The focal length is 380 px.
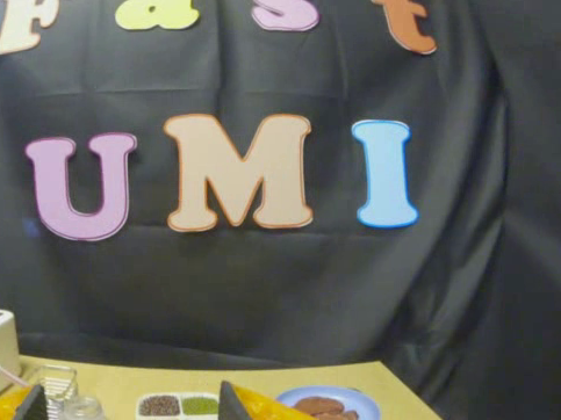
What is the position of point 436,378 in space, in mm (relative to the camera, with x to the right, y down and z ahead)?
(469, 483, 883)

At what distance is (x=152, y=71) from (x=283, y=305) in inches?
29.08

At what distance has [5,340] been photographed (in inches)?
19.95

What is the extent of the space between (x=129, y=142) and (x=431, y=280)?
837 mm

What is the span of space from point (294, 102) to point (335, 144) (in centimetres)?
15.0

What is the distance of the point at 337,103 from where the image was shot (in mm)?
930

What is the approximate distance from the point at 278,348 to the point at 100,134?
752mm

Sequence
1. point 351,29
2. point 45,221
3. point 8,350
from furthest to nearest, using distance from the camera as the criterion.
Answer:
point 351,29, point 45,221, point 8,350

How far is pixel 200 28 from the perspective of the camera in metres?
0.905

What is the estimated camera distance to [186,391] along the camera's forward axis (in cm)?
59.6

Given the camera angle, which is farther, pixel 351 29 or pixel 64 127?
pixel 351 29

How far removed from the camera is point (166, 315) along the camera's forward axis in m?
0.847

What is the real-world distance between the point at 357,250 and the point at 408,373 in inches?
15.52

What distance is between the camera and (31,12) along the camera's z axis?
849 millimetres

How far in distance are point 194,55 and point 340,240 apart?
63.4cm

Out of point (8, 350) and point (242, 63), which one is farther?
point (242, 63)

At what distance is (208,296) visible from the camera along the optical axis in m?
0.858

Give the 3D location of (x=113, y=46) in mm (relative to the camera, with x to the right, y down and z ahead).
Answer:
(-405, -521, 874)

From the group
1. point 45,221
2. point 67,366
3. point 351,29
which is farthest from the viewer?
point 351,29

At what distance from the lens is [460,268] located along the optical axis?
2.961 ft

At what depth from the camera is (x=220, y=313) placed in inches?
33.91

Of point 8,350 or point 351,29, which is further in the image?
point 351,29

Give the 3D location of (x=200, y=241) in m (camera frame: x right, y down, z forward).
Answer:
(-0.183, 0.084, 0.859)
